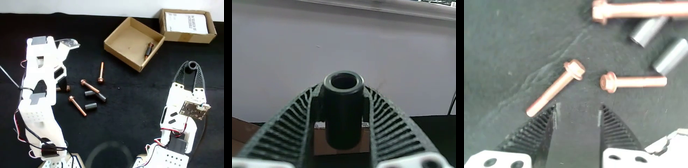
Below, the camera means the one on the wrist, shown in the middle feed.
Prompt: I'd like the real length of the held sleeve near [342, 112], please.
Response: 4.3 centimeters

Prompt: What's the grasp width for the held sleeve near [342, 112]?
Response: 2.1 centimeters

Prompt: i need the depth for the held sleeve near [342, 112]
Response: 12.5 centimeters

